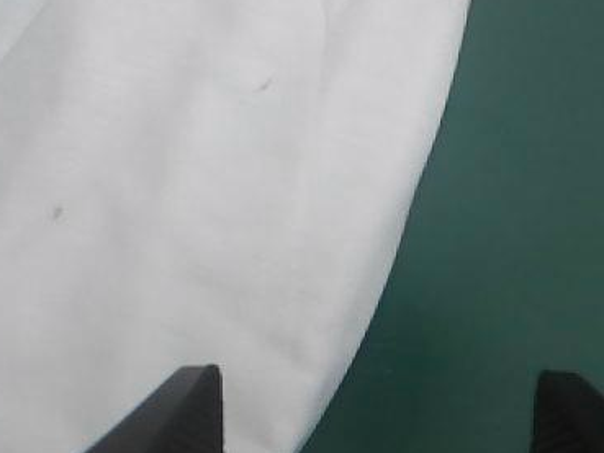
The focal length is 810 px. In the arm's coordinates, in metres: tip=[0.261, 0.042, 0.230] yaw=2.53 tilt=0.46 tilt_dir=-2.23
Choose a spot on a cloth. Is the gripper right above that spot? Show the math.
Cloth: at (146, 84)
Spot straight below the gripper: (358, 352)
Error right in the image ~ -0.074 m
Error up in the image ~ 0.088 m
Image right, in the arm's axes = (cos(yaw), sin(yaw)) = (cos(2.53), sin(2.53)) = (-0.819, 0.574)
Image up, in the arm's axes = (-sin(yaw), cos(yaw)) = (-0.574, -0.819)
Move = error right * image right + error up * image up = -0.074 * (-0.819, 0.574) + 0.088 * (-0.574, -0.819) = (0.010, -0.115) m
Goal = tip + move = (0.261, 0.042) + (0.010, -0.115) = (0.271, -0.073) m
Length of the move = sqrt(0.010**2 + (-0.115)**2) = 0.115 m
Lined up (within 0.02 m)? 0.115 >= 0.02, so no
